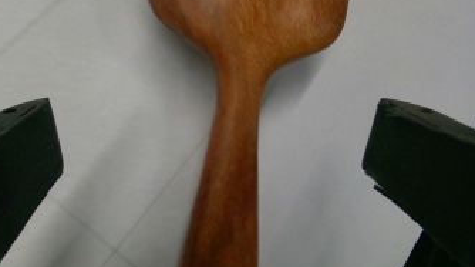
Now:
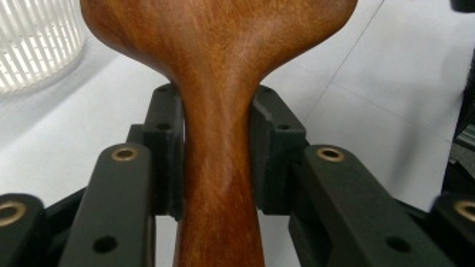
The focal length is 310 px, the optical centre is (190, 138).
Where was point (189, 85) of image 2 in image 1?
moved
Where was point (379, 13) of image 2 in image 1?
out of view
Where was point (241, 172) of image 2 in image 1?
moved
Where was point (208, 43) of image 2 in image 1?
moved
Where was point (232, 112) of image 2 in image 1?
moved
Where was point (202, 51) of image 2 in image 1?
moved
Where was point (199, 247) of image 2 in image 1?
moved
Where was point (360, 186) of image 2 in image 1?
on the gripper
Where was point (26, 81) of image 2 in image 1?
out of view
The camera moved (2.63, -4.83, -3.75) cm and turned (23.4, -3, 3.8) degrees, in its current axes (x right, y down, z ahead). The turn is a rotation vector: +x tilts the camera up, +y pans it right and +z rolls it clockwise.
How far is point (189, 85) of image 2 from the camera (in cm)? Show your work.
Match in image 1: it moved, so can't triangulate
Depth ~ 9.5 cm
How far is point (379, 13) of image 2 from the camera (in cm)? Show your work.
Match in image 1: out of view, so can't triangulate
Depth ~ 36.1 cm
